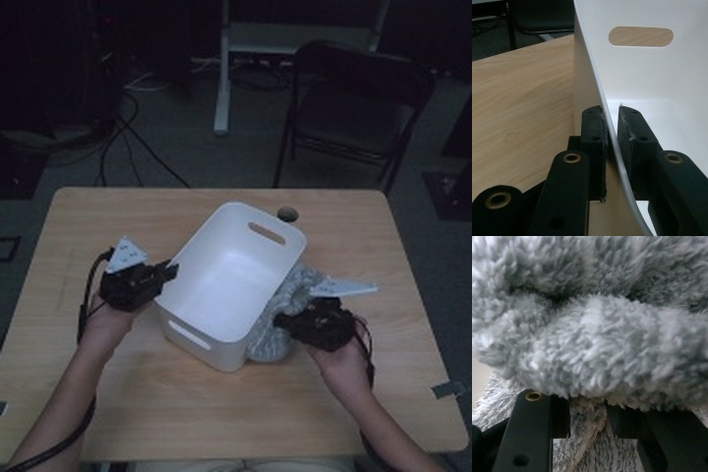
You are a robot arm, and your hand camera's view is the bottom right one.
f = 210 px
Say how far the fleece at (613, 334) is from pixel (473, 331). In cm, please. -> roughly 4 cm
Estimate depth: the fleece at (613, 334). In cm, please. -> roughly 5 cm
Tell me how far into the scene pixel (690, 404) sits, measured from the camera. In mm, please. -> roughly 66 mm
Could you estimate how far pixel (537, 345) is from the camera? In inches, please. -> roughly 2 in
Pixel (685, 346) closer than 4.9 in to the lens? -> yes
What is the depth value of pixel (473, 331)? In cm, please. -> roughly 6 cm
